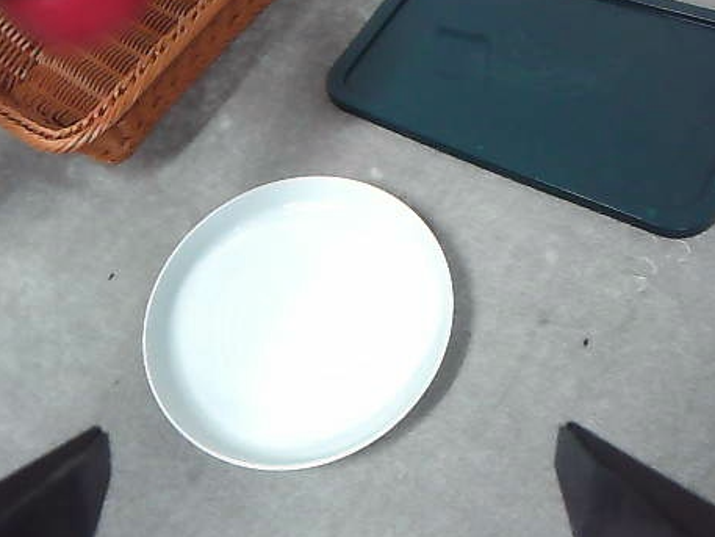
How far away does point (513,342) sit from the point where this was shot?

The camera is 39.0 centimeters from point (513,342).

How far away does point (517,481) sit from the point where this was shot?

The camera is 35.5 centimeters from point (517,481).

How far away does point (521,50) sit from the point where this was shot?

The camera is 47.9 centimeters from point (521,50).

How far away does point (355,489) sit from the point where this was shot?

The camera is 36.8 centimeters from point (355,489).

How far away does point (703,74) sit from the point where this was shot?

The camera is 44.1 centimeters from point (703,74).

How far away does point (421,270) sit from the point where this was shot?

The camera is 41.3 centimeters from point (421,270).

